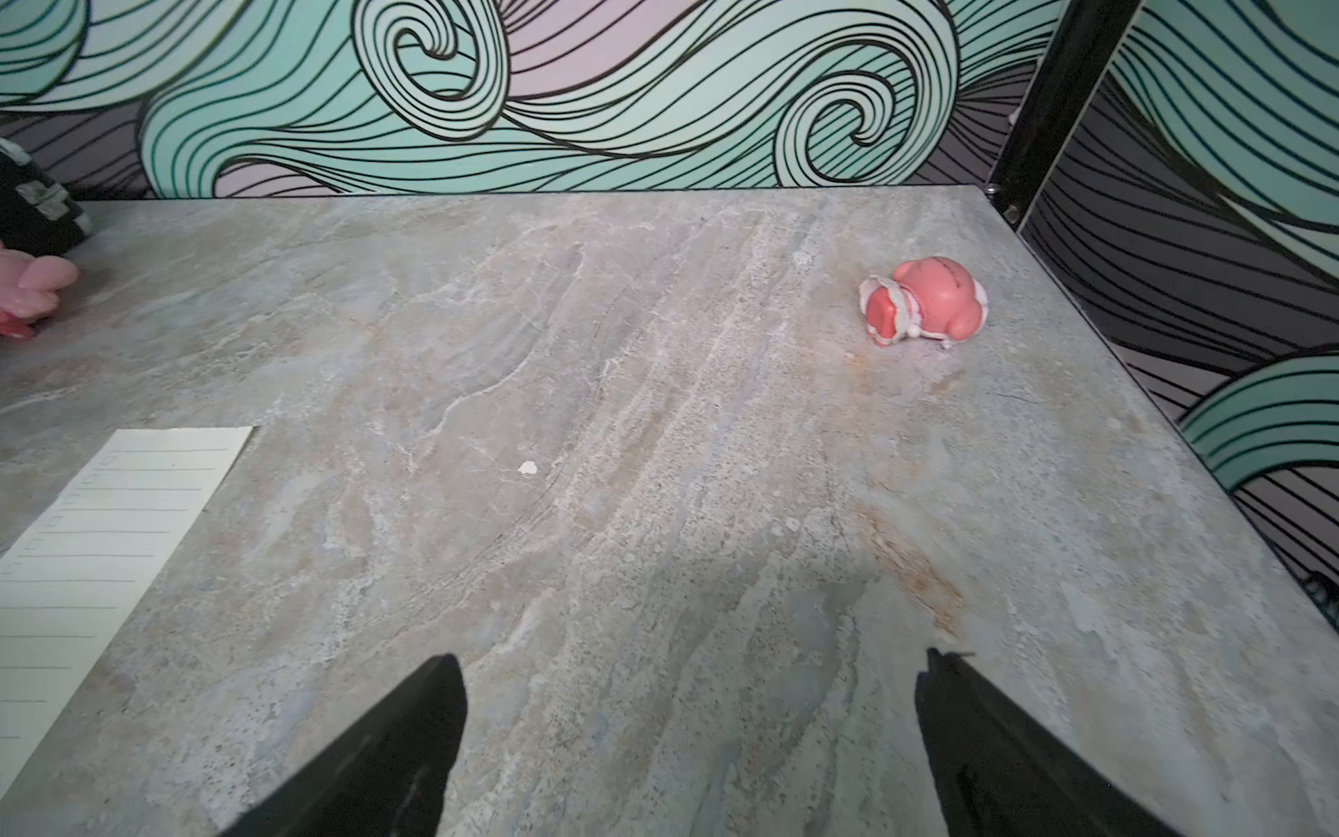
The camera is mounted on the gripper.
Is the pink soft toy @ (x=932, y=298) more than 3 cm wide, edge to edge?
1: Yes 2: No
1
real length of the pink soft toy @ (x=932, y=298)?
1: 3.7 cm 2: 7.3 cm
2
